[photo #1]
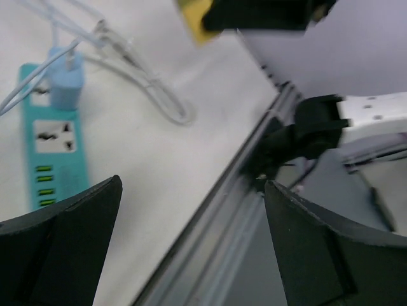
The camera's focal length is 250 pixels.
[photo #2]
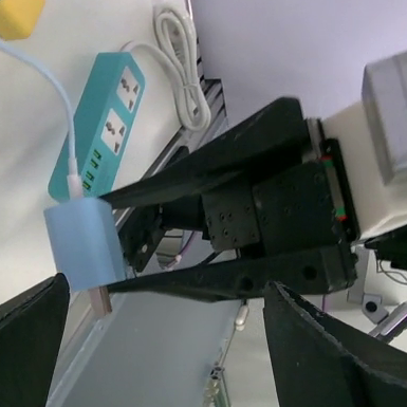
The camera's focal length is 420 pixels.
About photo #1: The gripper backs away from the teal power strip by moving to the right.
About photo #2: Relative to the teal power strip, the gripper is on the right.
